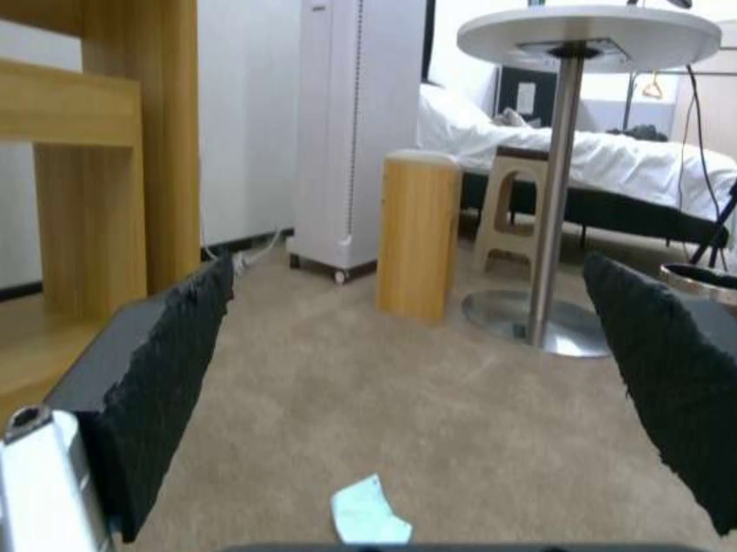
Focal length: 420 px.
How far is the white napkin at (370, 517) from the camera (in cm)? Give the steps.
Real size ~ 8.5 cm
Opposite edges: (338, 534), (390, 508)
Size in the image = sqrt((390 - 338)**2 + (534 - 508)**2) = 58 px
Depth = focal length * real size / size in the image = 420 * 8.5 / 58 = 61.6 cm
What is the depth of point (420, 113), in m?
2.816
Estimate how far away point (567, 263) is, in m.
2.370
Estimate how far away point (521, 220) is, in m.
2.394
